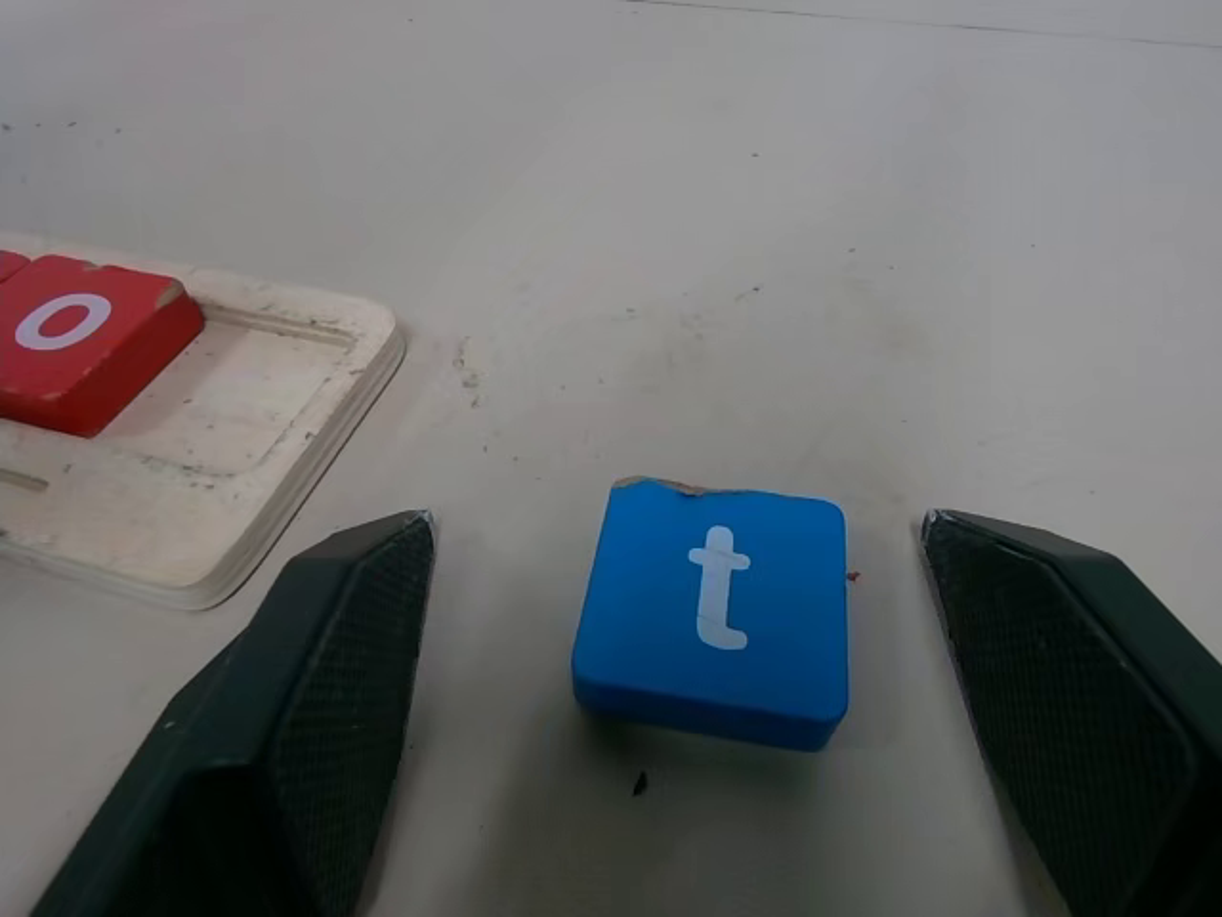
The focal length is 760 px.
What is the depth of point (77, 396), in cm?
10.8
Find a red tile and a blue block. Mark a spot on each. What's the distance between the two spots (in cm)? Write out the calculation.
Red tile: pixel (90, 333), depth ≈ 11.5 cm
Blue block: pixel (715, 616), depth ≈ 8.7 cm
Offset in the image plane ≈ 9.9 cm
Depth offset = 11.5 - 8.7 = 2.8 cm
Total distance = √(offset in the image plane² + depth offset²) = √(9.9² + 2.8²) = 10.3 cm
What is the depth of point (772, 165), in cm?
16.5
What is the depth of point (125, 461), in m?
0.104
